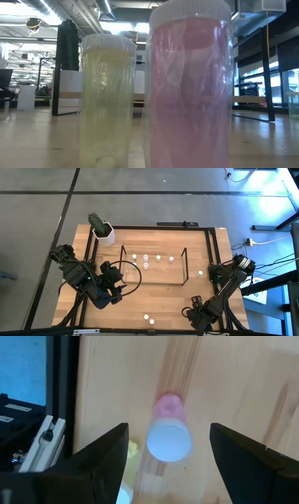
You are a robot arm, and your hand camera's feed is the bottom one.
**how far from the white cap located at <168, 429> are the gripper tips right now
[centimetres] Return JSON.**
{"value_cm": 0.9}

